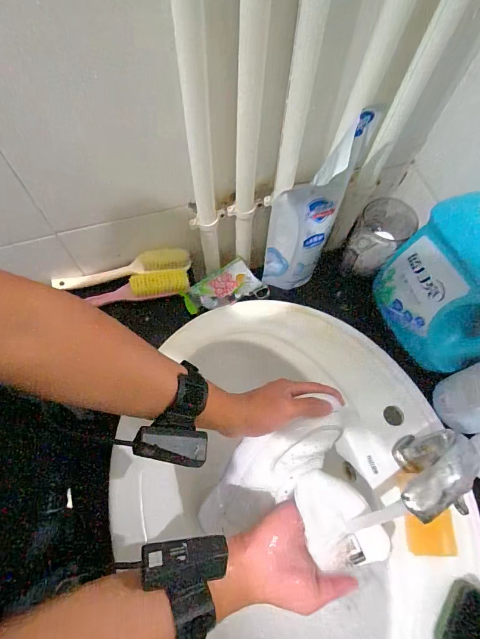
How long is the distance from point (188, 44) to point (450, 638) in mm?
719

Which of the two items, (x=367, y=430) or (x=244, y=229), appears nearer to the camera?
(x=367, y=430)

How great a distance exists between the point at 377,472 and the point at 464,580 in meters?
0.142

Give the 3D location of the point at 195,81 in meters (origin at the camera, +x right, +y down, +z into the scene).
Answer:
(-0.057, -0.298, 0.461)

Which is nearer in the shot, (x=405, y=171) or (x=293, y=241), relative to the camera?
(x=293, y=241)

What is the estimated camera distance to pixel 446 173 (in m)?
0.553

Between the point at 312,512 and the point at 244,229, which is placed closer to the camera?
the point at 312,512

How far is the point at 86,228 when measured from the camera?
1.535ft

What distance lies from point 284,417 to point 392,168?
40.2 cm

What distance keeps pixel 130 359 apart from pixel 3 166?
10.32 inches

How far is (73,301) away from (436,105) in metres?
0.480

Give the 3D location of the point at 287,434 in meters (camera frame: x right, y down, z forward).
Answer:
(0.053, 0.131, 0.382)

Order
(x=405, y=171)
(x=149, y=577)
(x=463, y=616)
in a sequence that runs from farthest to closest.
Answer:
(x=405, y=171) → (x=463, y=616) → (x=149, y=577)

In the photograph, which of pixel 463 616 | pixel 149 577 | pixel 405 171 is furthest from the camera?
pixel 405 171

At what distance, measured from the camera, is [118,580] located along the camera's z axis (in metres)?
0.268

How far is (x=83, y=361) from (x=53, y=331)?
3.3 cm

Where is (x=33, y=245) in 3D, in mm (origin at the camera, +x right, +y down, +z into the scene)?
(-285, -100, 471)

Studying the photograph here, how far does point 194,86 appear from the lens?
18.32 inches

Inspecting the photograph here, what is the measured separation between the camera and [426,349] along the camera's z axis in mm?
489

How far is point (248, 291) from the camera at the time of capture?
53.7cm

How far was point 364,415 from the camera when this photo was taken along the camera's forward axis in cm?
47.8

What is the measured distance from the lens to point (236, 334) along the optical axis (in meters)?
0.521

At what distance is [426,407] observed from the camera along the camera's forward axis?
18.64 inches
